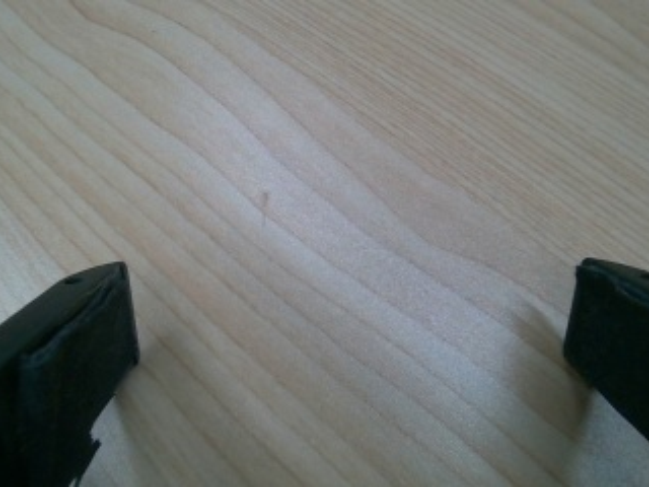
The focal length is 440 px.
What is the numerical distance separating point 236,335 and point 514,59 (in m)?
0.119

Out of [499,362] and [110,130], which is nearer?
[499,362]

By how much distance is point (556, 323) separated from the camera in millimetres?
101

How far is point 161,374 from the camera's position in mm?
93

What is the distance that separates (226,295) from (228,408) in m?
0.025

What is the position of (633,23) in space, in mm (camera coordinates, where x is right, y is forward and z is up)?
(102, 149, 73)

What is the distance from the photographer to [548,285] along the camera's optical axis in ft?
0.346

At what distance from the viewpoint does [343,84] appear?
13.3 cm

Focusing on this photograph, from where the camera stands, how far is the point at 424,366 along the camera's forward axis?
3.78 inches

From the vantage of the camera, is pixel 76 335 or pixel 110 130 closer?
pixel 76 335

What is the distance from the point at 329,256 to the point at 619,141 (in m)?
0.090

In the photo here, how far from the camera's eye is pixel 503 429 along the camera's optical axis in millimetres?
91

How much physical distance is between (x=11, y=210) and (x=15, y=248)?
1.2 centimetres

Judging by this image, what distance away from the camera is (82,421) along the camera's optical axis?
0.202 ft

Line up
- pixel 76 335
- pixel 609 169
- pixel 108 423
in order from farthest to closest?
pixel 609 169
pixel 108 423
pixel 76 335

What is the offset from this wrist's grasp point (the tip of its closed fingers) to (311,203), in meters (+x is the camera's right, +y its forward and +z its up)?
(-0.008, 0.001, 0.017)

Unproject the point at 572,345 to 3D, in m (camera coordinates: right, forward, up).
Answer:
(0.052, 0.093, -0.021)

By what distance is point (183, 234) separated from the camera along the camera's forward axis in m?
0.108

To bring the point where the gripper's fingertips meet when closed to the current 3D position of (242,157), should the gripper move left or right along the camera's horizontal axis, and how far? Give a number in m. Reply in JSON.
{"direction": "left", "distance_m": 0.027}

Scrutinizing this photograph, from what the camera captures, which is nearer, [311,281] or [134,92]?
[311,281]

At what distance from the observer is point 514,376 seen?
0.096m

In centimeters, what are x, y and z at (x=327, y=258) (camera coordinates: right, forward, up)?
(0.1, 10.7, -0.4)

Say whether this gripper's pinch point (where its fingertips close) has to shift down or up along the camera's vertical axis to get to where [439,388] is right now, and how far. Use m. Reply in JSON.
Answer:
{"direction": "down", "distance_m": 0.024}

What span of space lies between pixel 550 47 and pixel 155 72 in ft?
0.410

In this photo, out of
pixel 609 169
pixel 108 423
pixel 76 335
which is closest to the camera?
pixel 76 335

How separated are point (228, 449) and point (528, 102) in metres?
0.123

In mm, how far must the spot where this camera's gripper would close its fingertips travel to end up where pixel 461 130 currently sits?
53
